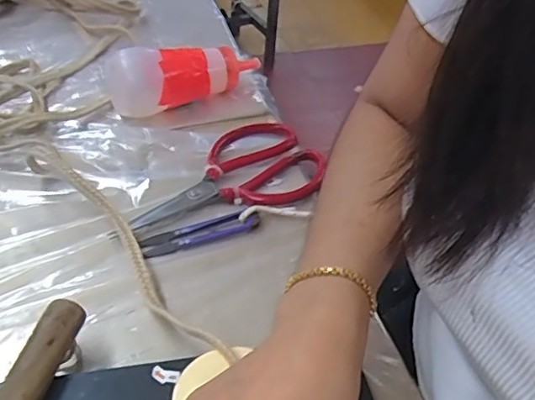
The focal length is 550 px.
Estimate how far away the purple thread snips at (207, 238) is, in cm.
44.3
